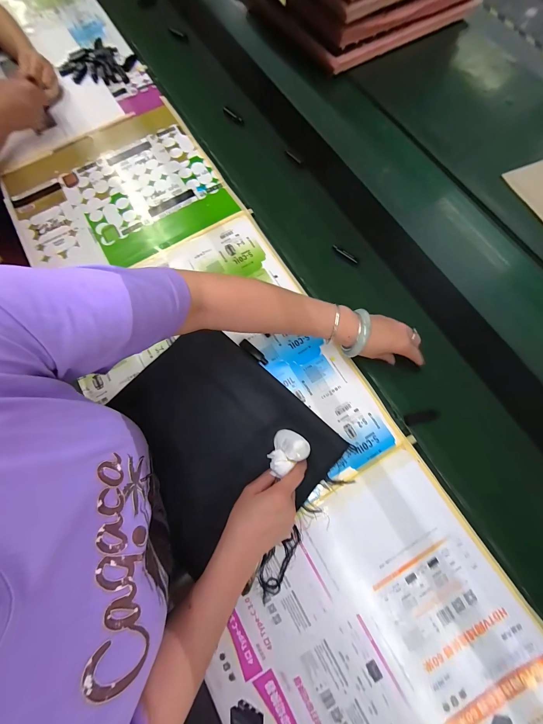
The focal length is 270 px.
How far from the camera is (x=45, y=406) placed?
0.211m

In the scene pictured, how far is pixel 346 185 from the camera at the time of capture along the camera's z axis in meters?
0.555

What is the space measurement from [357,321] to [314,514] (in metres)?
0.280

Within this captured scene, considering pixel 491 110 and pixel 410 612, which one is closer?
pixel 410 612

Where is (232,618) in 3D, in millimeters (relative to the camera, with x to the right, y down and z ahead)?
(-51, 339, 362)

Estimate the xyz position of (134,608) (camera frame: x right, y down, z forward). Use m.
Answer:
(-0.116, 0.208, 0.231)

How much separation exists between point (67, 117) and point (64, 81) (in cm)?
9.2

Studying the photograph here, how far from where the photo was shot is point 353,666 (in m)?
0.343

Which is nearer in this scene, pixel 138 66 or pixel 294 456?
pixel 294 456

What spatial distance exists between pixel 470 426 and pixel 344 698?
1.379 feet

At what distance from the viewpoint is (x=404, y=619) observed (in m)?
0.353

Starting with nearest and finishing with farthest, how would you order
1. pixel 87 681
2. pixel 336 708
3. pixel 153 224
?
pixel 87 681, pixel 336 708, pixel 153 224

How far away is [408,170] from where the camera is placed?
1.786ft

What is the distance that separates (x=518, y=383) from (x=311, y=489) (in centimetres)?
39.6

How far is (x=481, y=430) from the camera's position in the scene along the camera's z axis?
1.547 feet

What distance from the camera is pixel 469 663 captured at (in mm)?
340

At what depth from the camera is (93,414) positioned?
0.255m

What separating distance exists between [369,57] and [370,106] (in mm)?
123

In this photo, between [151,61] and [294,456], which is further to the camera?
[151,61]

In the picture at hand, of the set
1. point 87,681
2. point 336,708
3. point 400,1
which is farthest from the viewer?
point 400,1

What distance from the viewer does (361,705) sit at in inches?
13.06

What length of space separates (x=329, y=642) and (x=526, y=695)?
0.235m

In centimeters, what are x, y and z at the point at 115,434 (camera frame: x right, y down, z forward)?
(-15.2, 7.1, 26.7)
